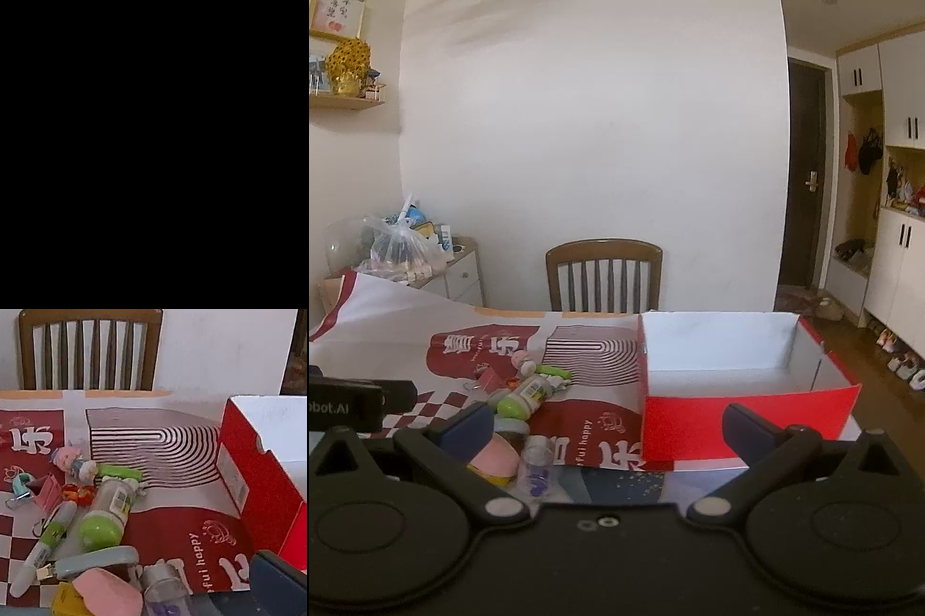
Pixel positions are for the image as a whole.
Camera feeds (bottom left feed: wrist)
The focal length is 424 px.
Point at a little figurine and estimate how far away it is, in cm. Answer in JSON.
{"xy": [72, 462], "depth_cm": 55.0}
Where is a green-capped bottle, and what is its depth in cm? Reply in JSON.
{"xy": [106, 511], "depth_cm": 44.6}
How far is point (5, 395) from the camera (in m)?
0.740
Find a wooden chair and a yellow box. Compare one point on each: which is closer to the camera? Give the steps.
Wooden chair: at (91, 344), depth ≈ 137.8 cm
Yellow box: at (75, 613), depth ≈ 35.4 cm
Compare the depths: 35.4 < 137.8
Answer: yellow box
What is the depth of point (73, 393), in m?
0.763
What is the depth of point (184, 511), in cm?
50.8
